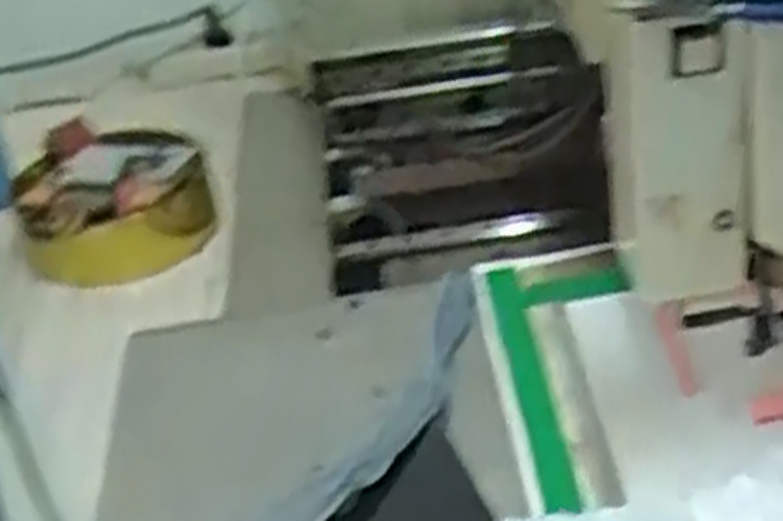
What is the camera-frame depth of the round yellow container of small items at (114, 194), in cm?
77.6
